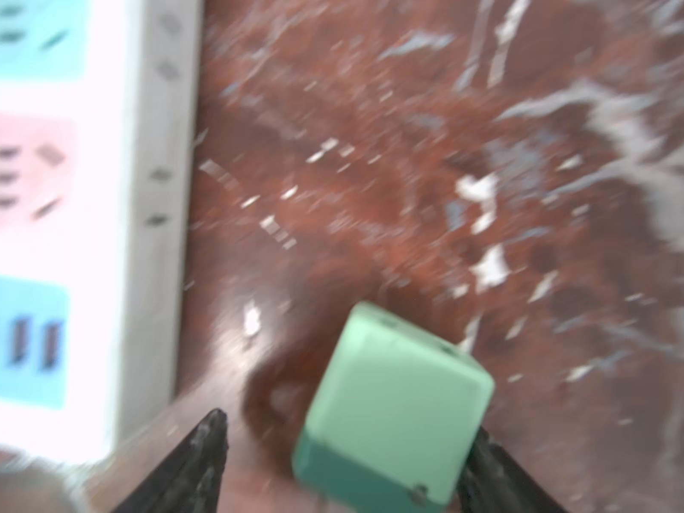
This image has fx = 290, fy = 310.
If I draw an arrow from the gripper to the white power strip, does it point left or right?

left

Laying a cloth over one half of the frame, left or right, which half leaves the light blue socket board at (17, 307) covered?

left

